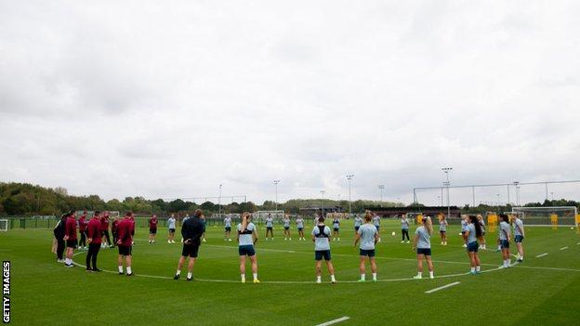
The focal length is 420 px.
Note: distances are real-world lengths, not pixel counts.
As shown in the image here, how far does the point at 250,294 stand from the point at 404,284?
473 cm

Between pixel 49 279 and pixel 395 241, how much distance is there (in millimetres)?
23633

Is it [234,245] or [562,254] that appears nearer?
[562,254]

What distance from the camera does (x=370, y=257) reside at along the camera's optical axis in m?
13.5

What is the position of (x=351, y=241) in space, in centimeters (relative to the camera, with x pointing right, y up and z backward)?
(471, -594, -3225)

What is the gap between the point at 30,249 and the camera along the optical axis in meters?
25.1

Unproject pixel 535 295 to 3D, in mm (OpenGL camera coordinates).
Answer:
(6270, -3390, -10805)

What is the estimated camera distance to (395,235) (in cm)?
3966

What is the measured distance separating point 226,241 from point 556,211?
54.9m

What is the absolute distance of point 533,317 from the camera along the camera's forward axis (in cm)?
861

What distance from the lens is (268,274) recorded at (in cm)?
1494

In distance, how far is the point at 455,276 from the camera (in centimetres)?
1434

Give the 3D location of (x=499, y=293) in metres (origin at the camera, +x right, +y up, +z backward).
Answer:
(5.57, -3.46, -11.26)

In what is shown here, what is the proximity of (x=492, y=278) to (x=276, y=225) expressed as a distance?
56892mm

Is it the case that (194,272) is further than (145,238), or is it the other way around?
(145,238)

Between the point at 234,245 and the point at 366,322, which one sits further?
the point at 234,245

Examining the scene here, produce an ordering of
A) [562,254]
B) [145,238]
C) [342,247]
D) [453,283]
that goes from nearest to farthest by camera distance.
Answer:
[453,283] → [562,254] → [342,247] → [145,238]

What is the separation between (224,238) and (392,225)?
38.9 metres

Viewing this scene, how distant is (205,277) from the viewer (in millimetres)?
14305

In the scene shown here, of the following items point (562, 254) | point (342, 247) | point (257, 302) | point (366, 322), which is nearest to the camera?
point (366, 322)

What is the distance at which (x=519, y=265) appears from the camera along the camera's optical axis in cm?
1719

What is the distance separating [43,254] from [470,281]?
66.4 ft

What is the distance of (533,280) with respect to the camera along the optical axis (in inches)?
527
